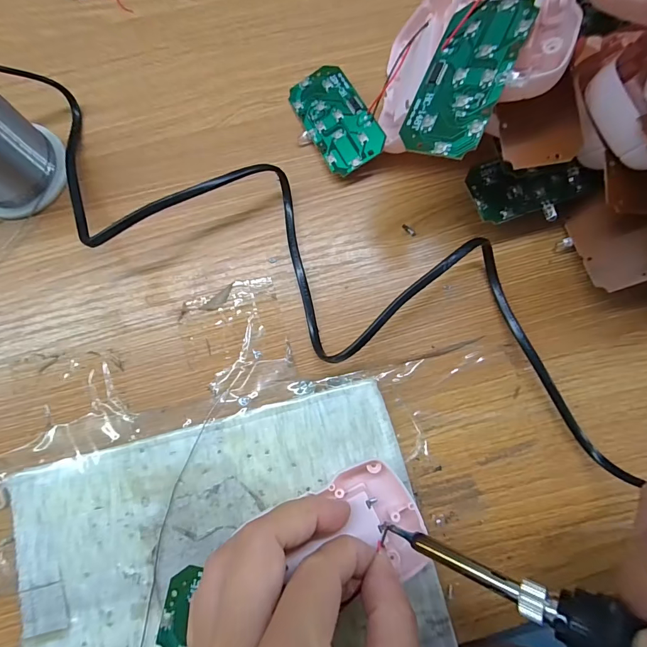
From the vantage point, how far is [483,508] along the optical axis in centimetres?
20.0

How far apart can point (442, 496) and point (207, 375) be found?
14.3 cm

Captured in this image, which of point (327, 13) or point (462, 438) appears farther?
point (327, 13)

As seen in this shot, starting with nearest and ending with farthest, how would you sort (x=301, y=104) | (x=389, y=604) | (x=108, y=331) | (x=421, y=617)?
1. (x=389, y=604)
2. (x=421, y=617)
3. (x=108, y=331)
4. (x=301, y=104)

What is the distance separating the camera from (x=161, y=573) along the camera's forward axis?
0.186 m

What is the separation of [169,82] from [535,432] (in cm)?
31.1

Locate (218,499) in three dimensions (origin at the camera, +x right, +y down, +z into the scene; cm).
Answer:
(-5.4, 9.0, 19.3)

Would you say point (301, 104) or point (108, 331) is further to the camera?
point (301, 104)

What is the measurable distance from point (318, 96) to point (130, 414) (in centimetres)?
22.1

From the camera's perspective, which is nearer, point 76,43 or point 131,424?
point 131,424

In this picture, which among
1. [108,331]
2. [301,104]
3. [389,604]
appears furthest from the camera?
[301,104]

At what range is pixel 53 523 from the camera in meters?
0.189

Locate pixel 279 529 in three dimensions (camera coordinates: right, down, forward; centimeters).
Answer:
(-1.7, 8.0, 14.6)

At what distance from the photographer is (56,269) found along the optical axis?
221mm

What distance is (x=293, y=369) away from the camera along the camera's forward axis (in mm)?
211

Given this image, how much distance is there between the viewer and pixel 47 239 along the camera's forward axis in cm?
22.5

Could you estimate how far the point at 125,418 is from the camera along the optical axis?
20.2cm

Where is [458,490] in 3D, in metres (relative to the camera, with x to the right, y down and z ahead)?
(0.072, 0.090, 0.202)

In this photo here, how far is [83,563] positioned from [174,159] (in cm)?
22.9

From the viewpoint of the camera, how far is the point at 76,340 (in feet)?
0.693

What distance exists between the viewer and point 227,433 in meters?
0.199

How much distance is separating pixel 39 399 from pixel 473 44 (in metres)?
0.282

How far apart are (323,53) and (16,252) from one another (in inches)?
9.06
